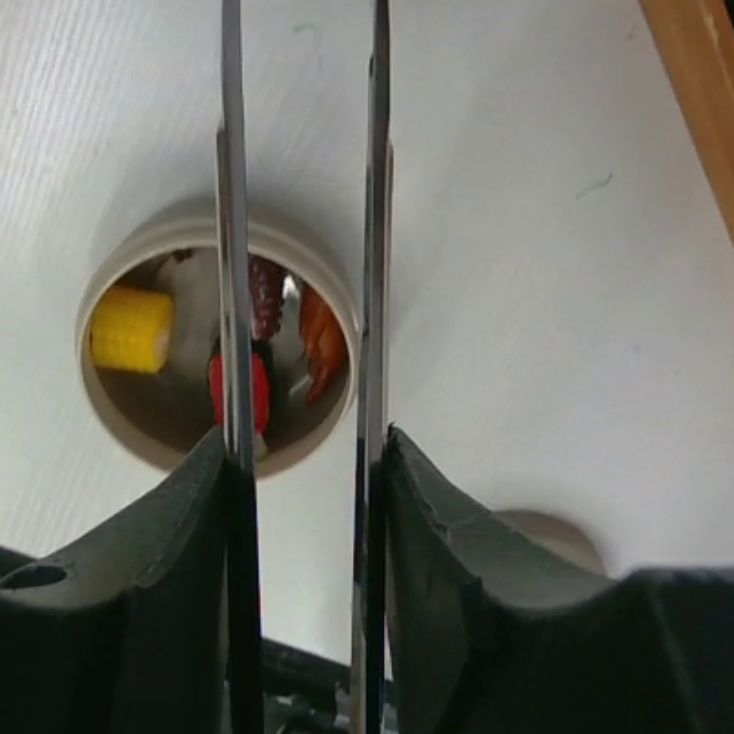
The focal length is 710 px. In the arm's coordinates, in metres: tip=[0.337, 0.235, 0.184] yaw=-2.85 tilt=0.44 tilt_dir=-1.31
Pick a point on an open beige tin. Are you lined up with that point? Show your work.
Open beige tin: at (101, 410)
Spot straight below the gripper: (305, 248)
Gap right in the picture ≈ -0.085 m
Gap up in the picture ≈ -0.067 m
Picture right, in the arm's axes = (cos(yaw), sin(yaw)) = (cos(-2.85), sin(-2.85)) = (-0.958, -0.287)
Picture up, in the arm's axes = (-sin(yaw), cos(yaw)) = (0.287, -0.958)
Move = gap right · picture right + gap up · picture up = -0.085 · (-0.958, -0.287) + (-0.067) · (0.287, -0.958) = (0.062, 0.089) m
Target = tip + move = (0.337, 0.235) + (0.062, 0.089) = (0.399, 0.324) m
Length of the move = √(0.062² + 0.089²) = 0.108 m
Lined up (within 0.02 m)? 0.108 ≥ 0.02, so no
